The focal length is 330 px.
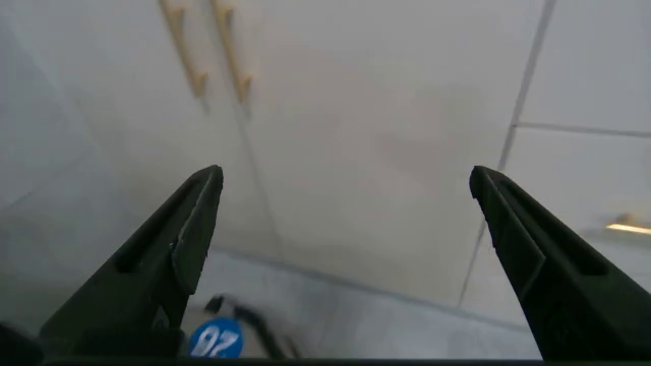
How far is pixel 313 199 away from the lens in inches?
22.67

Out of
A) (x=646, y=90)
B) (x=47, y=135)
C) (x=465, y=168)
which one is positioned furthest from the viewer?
(x=47, y=135)

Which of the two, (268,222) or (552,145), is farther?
(268,222)

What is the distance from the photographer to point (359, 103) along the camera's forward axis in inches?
16.24

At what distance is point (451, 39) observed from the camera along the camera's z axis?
0.325 m

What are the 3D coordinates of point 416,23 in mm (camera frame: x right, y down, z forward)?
(91, -157, 327)

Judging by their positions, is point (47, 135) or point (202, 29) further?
point (47, 135)

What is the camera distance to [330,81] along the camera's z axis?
406 millimetres

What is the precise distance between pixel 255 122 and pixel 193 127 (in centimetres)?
13.2

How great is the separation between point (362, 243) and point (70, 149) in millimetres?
638

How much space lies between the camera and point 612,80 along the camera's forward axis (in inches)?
11.88

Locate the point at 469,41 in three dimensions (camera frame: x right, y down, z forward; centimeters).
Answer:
(14.1, -13.8, 32.1)

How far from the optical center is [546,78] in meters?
0.319

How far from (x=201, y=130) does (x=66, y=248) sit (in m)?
0.465

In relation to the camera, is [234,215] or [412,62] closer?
[412,62]

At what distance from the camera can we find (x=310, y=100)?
0.436 meters

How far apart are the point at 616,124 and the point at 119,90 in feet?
2.258

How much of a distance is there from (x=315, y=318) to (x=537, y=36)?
2.236 ft

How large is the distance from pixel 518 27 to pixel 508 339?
61.4cm

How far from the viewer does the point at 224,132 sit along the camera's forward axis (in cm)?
54.3

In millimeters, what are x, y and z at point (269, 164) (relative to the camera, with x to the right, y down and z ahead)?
(-93, -31, 557)

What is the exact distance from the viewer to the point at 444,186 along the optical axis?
1.476ft

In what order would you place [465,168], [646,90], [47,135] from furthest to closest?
[47,135] > [465,168] > [646,90]
